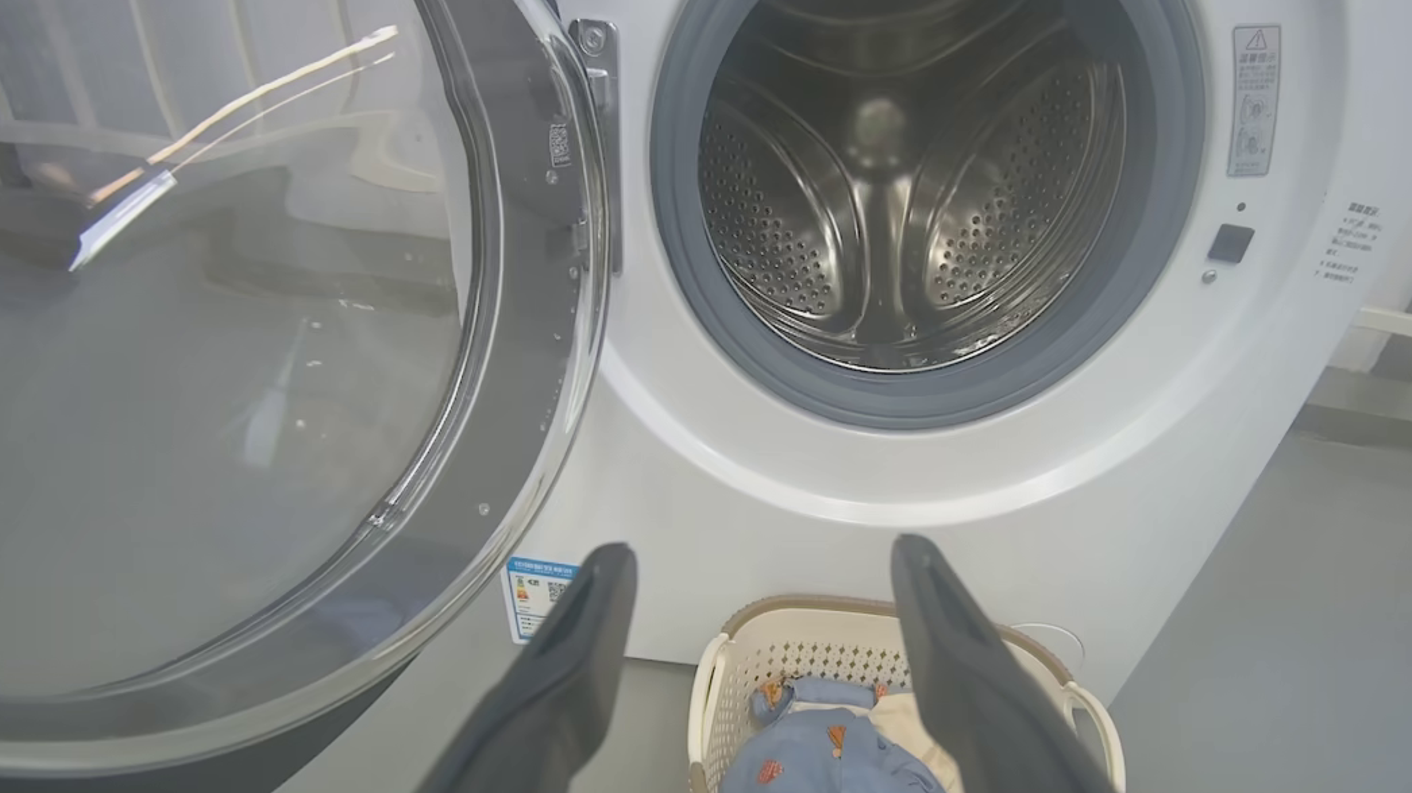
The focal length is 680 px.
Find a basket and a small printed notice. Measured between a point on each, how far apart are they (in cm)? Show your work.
Basket: pixel (797, 634), depth ≈ 57.6 cm
Small printed notice: pixel (1252, 38), depth ≈ 34.5 cm
Offset in the image plane ≈ 44.4 cm
Depth offset = 57.6 - 34.5 = 23.1 cm
Distance = √(offset in the image plane² + depth offset²) = √(44.4² + 23.1²) = 50.0 cm
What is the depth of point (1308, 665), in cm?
73.2
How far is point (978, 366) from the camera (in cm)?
47.4
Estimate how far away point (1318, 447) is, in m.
1.171
